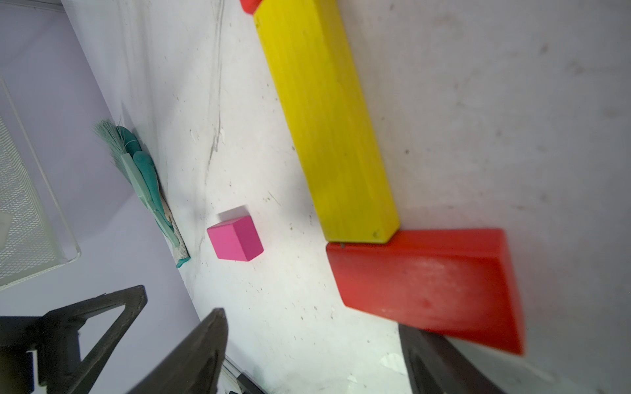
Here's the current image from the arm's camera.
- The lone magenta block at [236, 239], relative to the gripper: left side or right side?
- Left, judging by the image.
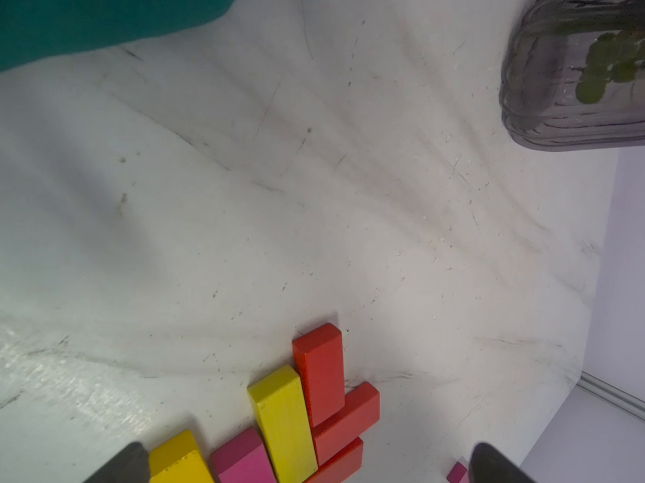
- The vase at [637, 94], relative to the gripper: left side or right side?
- Right, judging by the image.
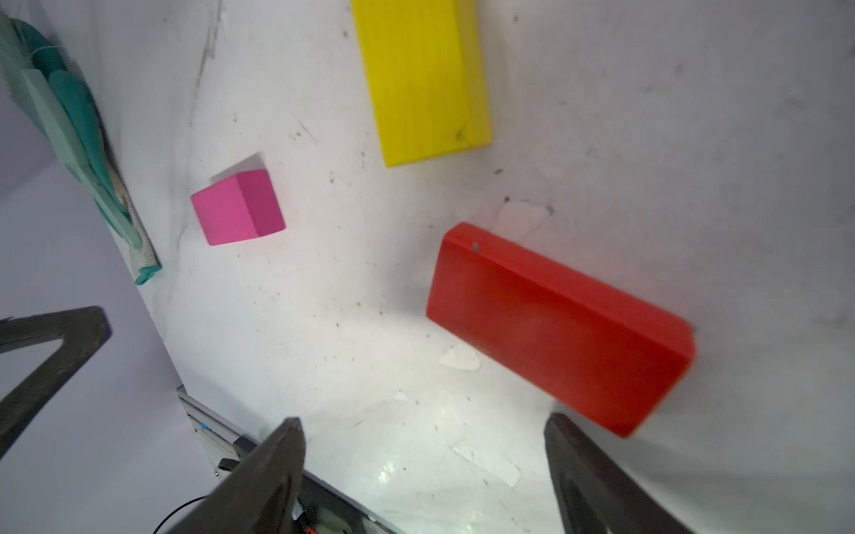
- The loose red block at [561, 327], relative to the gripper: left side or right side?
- Right, judging by the image.
